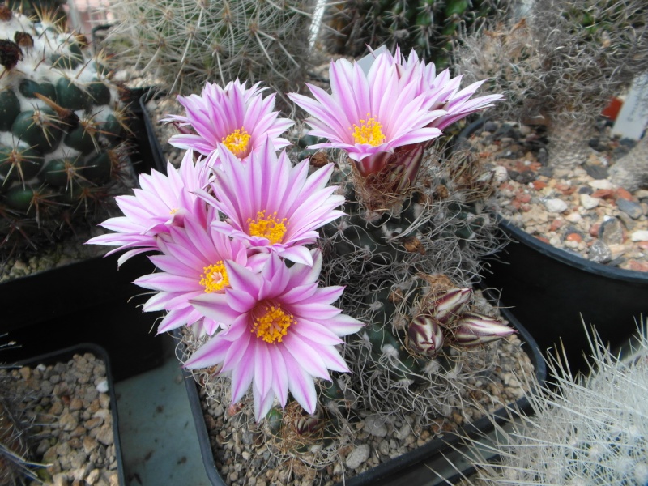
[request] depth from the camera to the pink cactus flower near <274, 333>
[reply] 0.142 meters
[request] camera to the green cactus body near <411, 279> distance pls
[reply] 0.179 meters
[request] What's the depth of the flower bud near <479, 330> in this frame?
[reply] 0.161 meters
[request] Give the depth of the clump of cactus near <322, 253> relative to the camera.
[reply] 0.172 meters
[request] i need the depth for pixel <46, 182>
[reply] 0.221 meters
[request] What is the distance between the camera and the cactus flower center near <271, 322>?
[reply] 0.143 meters
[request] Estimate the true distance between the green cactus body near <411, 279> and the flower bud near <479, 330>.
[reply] 0.025 meters
